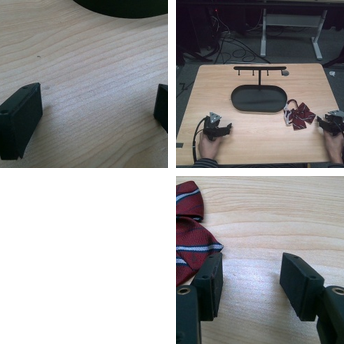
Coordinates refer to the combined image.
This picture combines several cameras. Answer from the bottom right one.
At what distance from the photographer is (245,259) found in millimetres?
122

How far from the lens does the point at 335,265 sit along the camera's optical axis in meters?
0.130

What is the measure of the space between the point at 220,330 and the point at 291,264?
0.197 feet

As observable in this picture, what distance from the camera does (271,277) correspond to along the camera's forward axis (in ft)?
0.384

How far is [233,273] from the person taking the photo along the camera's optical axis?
0.114 meters

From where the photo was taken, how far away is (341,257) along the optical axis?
13.4cm

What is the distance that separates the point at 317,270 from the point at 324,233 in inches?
1.59

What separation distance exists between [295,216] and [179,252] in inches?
4.30

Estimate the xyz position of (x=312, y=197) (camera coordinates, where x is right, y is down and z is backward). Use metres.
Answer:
(0.054, -0.066, -0.168)

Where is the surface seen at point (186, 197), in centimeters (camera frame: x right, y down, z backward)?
(-6.6, -5.7, -13.0)

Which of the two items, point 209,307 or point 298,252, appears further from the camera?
point 298,252

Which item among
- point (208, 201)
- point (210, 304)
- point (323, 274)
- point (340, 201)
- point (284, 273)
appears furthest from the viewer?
point (340, 201)

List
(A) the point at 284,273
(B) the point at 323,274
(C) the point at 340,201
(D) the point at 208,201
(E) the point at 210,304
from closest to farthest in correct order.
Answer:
1. (E) the point at 210,304
2. (A) the point at 284,273
3. (B) the point at 323,274
4. (D) the point at 208,201
5. (C) the point at 340,201

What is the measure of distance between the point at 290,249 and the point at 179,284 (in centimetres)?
9.2

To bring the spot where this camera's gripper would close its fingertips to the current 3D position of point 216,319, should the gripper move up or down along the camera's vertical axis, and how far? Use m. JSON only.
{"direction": "down", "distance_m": 0.033}

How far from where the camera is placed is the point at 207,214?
140mm

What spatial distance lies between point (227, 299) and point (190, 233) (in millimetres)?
63

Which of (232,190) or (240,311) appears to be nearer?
(240,311)

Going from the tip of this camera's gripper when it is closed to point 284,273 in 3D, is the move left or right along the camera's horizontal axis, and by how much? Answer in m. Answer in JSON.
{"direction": "right", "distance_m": 0.021}

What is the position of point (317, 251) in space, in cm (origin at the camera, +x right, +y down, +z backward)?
(4.7, -0.7, -13.4)

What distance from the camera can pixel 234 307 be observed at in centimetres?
10.2

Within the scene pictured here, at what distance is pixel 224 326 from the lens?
0.096m

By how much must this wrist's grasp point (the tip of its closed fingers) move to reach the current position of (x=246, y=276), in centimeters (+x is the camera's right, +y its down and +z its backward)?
(-0.4, 0.6, -0.2)

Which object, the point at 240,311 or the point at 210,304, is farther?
the point at 240,311

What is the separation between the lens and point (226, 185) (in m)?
0.165

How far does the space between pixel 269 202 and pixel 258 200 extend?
1.1 cm

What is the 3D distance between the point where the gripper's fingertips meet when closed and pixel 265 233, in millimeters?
40
